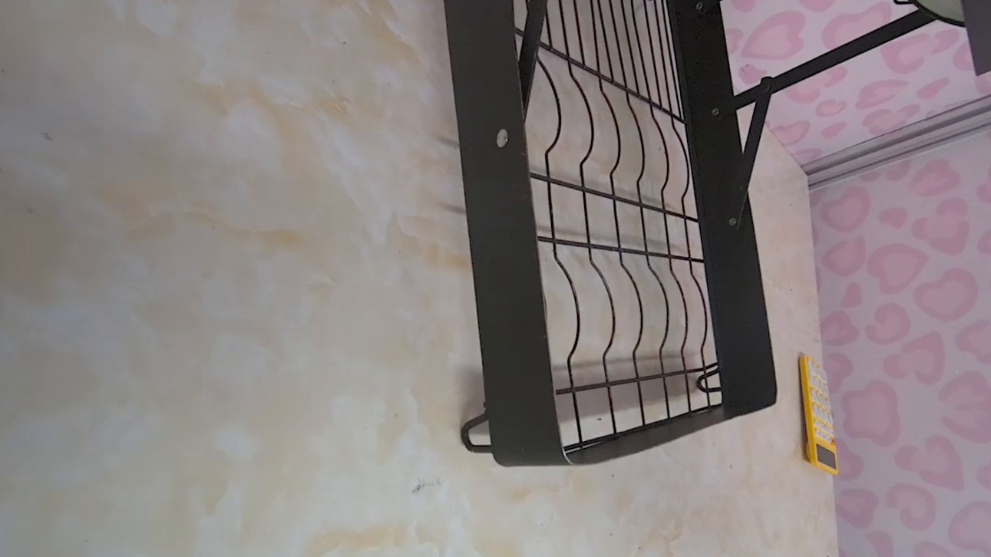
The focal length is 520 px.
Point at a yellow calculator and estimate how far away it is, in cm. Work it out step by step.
Location: (813, 377)
Endpoints: (811, 357), (822, 469)
Size in the image = sqrt((822 - 811)**2 + (469 - 357)**2) = 113 px
Actual size ~ 14.1 cm
Distance from the camera = focal length * actual size / size in the image = 520 * 14.1 / 113 = 64.9 cm
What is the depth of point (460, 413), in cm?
28.8
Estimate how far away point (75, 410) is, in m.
0.175
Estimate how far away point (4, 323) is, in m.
0.166
